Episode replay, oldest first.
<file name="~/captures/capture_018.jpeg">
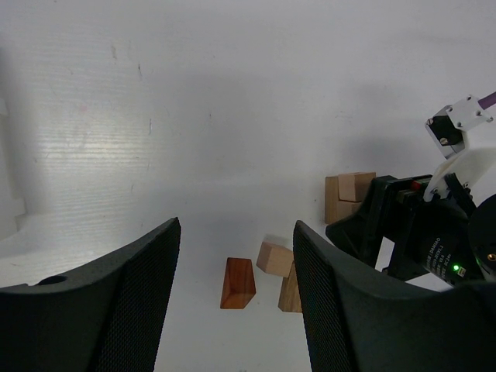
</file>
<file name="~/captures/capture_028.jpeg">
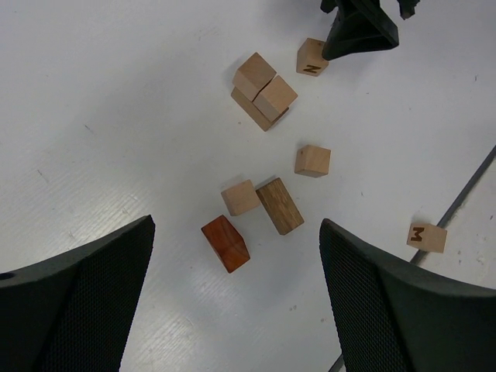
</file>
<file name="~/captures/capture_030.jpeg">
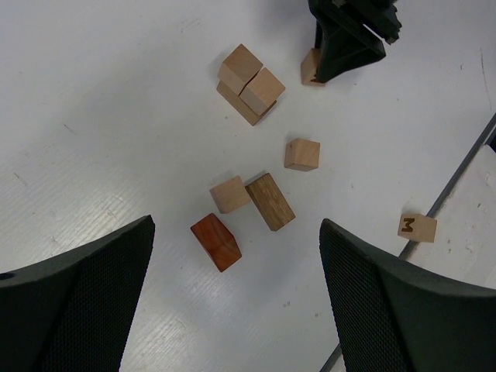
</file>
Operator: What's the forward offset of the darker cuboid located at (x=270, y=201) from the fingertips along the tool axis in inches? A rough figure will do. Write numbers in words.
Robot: Five inches.
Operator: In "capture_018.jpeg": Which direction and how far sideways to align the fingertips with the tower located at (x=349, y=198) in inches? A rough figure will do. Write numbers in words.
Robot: Right five inches.
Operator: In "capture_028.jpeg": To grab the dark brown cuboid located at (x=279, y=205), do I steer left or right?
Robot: Right.
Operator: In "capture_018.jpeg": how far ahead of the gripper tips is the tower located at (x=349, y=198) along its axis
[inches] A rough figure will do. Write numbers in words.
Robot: Five inches.
